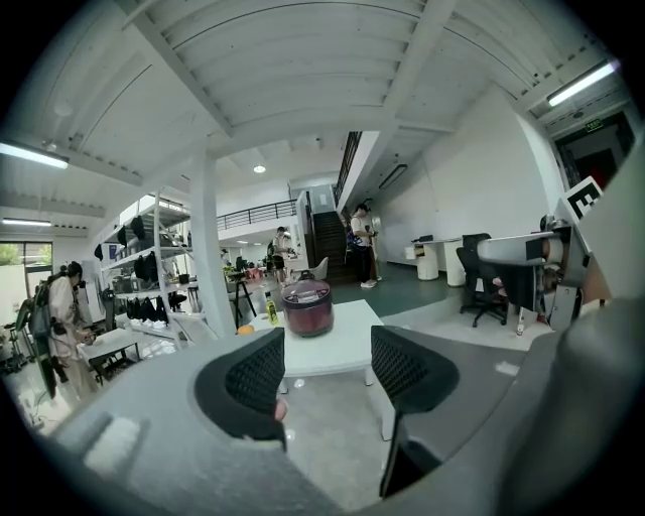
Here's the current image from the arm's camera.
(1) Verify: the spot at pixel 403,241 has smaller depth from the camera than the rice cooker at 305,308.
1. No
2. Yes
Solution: 1
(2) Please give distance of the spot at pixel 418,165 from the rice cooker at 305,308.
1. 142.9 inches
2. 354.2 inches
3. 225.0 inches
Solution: 1
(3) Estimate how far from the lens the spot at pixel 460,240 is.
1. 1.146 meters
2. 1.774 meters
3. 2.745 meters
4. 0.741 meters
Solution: 2
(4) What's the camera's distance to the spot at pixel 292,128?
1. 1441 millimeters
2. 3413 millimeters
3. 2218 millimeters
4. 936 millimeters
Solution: 1
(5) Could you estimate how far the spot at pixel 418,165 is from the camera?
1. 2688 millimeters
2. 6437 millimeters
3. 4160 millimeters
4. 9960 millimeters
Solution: 1
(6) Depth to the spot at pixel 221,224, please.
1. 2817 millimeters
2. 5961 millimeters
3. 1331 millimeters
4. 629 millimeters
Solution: 2
